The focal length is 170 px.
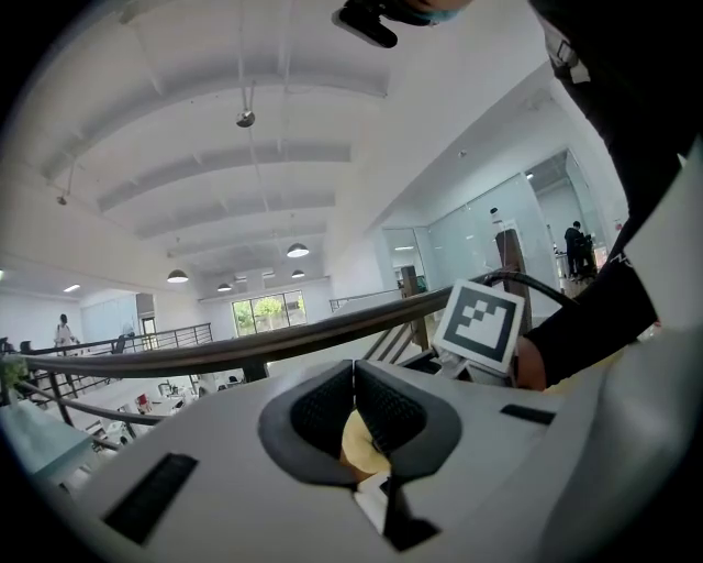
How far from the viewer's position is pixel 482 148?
6.642 feet

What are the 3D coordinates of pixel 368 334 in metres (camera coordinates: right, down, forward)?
(0.058, 0.173, 0.503)

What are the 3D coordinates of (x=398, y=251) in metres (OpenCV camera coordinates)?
(1.188, -0.707, 3.957)

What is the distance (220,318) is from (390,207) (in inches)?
281.14

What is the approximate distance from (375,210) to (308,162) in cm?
171.8

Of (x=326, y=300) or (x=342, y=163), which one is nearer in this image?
(x=342, y=163)

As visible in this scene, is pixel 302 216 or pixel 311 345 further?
pixel 302 216

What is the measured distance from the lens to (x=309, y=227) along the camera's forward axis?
5.130 meters

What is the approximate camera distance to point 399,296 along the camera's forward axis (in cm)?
232.9

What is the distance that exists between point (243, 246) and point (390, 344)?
202.37 inches

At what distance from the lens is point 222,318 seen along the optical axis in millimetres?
5594

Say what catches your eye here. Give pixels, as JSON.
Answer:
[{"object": "pale yellow cloth", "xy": [363, 444]}]

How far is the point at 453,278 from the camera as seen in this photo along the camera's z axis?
3.569 metres

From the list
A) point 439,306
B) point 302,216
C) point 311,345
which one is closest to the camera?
point 311,345

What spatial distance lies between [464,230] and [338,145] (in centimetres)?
305.0

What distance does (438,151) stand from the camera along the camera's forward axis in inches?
48.35

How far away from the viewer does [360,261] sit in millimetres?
4004

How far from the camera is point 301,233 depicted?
198.21 inches
